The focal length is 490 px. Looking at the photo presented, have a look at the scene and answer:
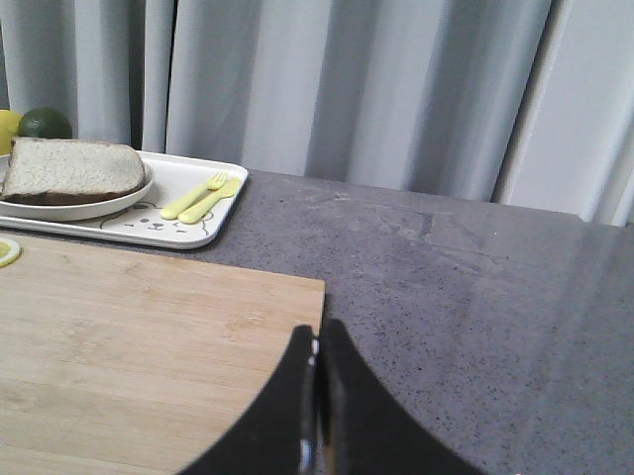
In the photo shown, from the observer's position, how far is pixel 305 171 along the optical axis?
787mm

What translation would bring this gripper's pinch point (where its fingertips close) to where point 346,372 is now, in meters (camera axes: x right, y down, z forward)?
(0.003, -0.006, -0.029)

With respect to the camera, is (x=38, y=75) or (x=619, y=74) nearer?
(x=619, y=74)

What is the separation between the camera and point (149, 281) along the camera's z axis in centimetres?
42.2

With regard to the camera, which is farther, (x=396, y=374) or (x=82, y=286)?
(x=82, y=286)

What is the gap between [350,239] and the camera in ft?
1.916

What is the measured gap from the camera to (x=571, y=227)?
28.12 inches

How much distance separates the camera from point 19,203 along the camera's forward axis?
50.0 centimetres

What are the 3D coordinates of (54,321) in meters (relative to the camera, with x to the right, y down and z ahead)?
(-0.190, 0.070, 0.362)

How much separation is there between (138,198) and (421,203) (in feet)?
1.310

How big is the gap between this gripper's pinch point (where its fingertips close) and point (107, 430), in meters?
0.221

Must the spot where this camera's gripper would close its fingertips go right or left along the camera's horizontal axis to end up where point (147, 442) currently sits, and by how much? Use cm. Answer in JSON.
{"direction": "left", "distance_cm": 9.7}

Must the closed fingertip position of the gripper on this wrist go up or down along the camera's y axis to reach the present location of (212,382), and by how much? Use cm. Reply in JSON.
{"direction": "down", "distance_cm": 7.1}

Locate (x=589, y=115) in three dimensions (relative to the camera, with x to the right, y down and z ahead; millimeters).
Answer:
(391, -157, 698)

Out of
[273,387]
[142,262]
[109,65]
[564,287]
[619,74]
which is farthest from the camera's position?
[109,65]

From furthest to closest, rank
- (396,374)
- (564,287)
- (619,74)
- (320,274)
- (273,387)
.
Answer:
(619,74) → (564,287) → (320,274) → (396,374) → (273,387)

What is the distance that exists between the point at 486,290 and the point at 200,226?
0.321 m

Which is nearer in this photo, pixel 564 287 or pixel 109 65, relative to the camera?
pixel 564 287

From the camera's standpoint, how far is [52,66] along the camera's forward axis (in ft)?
2.533

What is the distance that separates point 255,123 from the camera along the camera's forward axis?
79.0 centimetres

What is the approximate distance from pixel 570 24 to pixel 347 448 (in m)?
0.741

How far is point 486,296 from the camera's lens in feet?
1.654

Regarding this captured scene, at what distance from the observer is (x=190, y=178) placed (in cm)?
68.8

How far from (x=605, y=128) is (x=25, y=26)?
0.856 m

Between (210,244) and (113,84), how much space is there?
36.6 centimetres

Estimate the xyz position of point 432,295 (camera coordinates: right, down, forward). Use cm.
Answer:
(11.9, 7.0, 49.1)

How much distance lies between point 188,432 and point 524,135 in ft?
2.116
